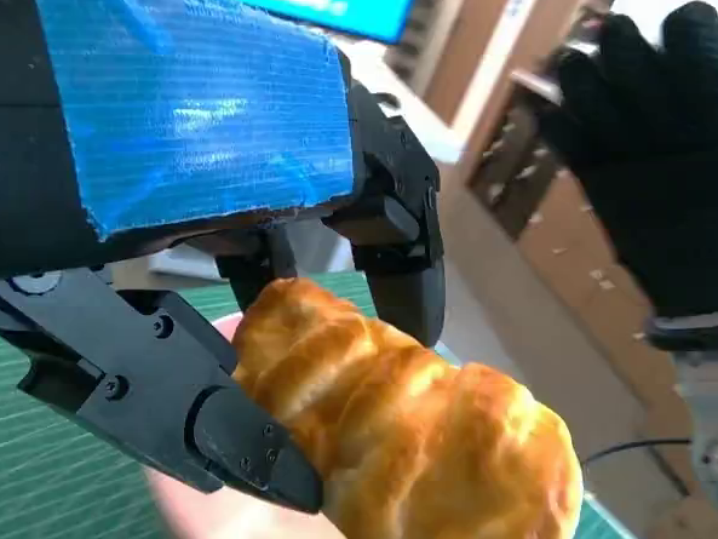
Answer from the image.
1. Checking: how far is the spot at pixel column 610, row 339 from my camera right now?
approx. 2.04 m
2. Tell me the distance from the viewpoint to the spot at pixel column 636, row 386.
approx. 1.92 m
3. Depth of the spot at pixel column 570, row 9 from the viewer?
approx. 2.56 m
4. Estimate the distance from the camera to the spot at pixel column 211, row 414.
approx. 0.09 m
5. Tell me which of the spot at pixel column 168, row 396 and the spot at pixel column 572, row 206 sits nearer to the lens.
the spot at pixel column 168, row 396
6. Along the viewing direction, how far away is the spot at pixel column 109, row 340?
approx. 0.08 m
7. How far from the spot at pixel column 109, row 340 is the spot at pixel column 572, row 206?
approx. 2.49 m
